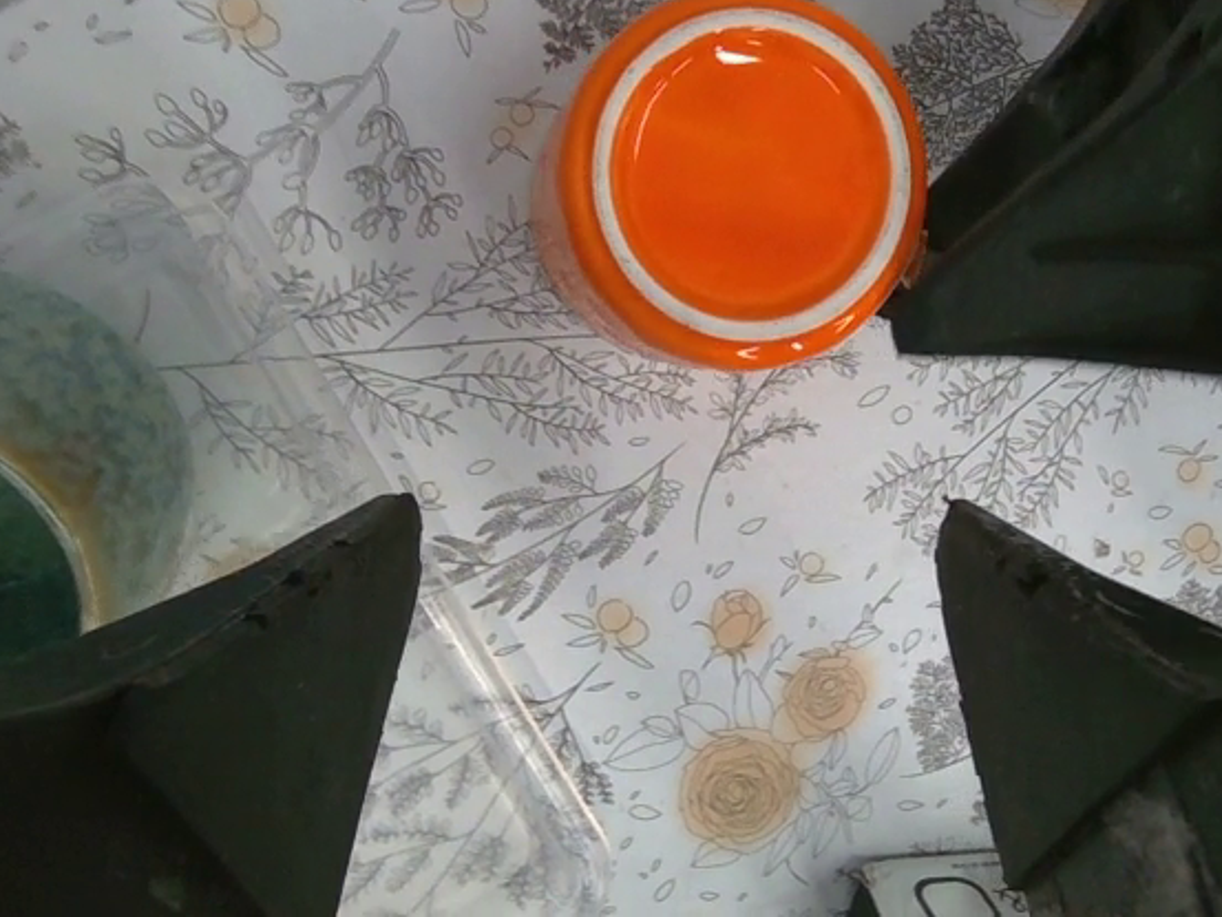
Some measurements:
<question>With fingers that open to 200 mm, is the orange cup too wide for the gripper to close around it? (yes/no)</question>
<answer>no</answer>
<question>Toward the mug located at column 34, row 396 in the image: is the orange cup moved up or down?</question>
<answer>down</answer>
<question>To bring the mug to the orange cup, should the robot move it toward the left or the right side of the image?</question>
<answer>right</answer>
